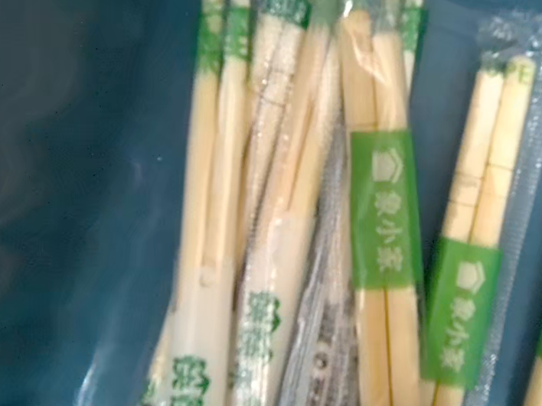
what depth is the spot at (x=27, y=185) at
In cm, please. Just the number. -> 9.5
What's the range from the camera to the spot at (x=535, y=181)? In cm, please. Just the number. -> 9.4
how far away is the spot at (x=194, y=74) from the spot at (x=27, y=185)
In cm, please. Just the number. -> 3.4
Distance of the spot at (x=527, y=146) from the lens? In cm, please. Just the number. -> 9.3
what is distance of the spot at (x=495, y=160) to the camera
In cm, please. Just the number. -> 9.0
